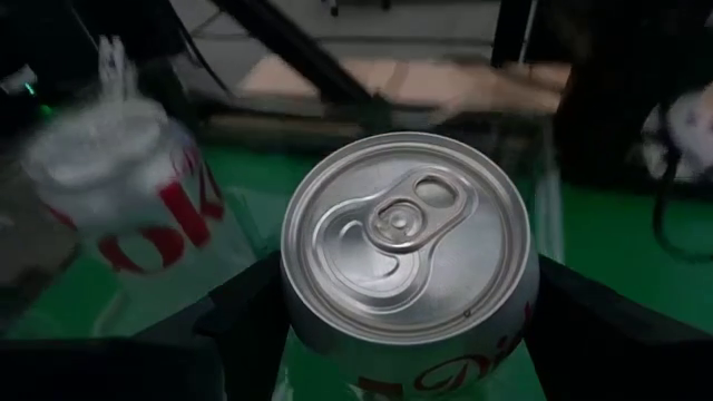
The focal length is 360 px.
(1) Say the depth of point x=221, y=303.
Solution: 71 millimetres
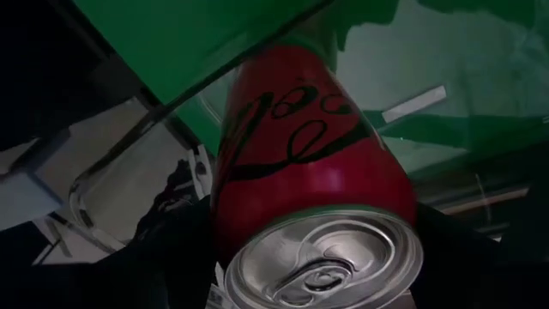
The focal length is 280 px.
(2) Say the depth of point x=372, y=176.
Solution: 72 millimetres
